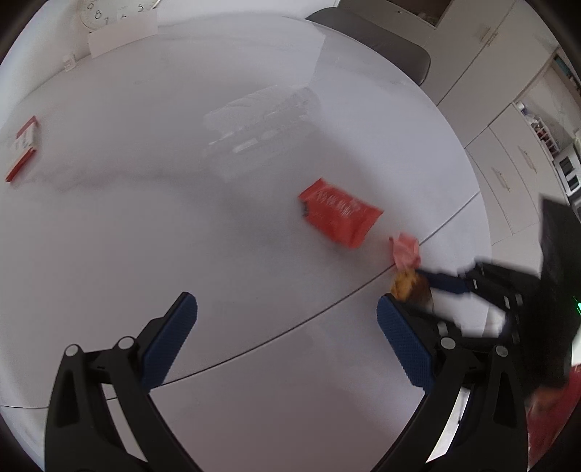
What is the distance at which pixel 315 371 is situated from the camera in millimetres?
158

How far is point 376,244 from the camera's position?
0.21 meters

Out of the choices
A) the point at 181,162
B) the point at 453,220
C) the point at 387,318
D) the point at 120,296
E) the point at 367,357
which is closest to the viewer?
the point at 387,318

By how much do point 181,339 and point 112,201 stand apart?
0.16m

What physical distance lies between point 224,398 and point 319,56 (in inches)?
21.67

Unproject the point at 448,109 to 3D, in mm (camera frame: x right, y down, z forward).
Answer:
(1244, -978, 1167)

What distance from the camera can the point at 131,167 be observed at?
182 mm

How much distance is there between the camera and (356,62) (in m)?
0.38

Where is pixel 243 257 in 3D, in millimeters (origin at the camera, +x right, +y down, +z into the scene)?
(-34, 17, 179)

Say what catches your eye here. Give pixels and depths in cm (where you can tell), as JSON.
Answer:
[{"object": "grey chair", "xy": [373, 36]}, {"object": "clear plastic bottle", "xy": [261, 119]}, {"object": "red-orange bag", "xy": [337, 214], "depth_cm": 18.9}]

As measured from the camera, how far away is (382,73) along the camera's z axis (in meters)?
0.39

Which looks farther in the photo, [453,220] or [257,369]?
[453,220]

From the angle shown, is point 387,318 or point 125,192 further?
point 125,192

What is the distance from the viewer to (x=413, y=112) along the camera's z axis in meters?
0.35

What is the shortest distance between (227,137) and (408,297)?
23.1cm

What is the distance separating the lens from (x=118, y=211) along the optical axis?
16.5cm

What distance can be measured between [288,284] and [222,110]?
21.4 centimetres

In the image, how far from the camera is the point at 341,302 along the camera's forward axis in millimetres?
183
